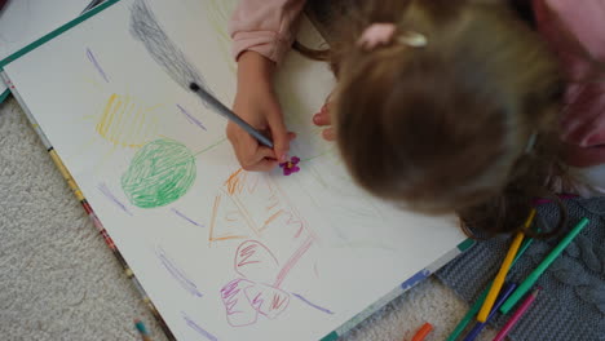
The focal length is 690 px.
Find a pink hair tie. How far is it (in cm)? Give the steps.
Pixel: (387, 36)
Edge pixels: (361, 36), (425, 38)
Apparent size = sqrt((425 - 361)^2 + (38 - 36)^2) = 64 px
Physical size ≈ 5.4 cm
Distance from the camera = focal length * physical size / apparent size = 690 * 5.4 / 64 = 58.2 cm
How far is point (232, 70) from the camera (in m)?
0.810
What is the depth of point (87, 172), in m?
0.774
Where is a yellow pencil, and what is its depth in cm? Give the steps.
Pixel: (503, 273)
Edge pixels: (480, 320), (533, 209)
Apparent size = sqrt((533 - 480)^2 + (320 - 209)^2) = 123 px
Physical size ≈ 13.5 cm
Distance from the camera = focal length * physical size / apparent size = 690 * 13.5 / 123 = 75.7 cm
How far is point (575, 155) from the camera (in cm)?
75.6
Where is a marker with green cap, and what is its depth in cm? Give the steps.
Pixel: (542, 268)
Edge pixels: (502, 313), (587, 218)
Apparent size = sqrt((587 - 502)^2 + (313 - 218)^2) = 127 px
Physical size ≈ 14.0 cm
Distance from the camera = focal length * physical size / apparent size = 690 * 14.0 / 127 = 76.1 cm
